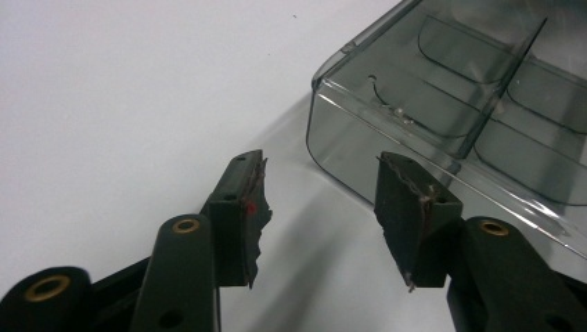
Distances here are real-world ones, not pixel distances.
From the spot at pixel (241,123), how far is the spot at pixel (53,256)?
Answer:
roughly 98 millimetres
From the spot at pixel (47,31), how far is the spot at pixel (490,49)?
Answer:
roughly 299 millimetres
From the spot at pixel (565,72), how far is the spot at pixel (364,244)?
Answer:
roughly 199 millimetres
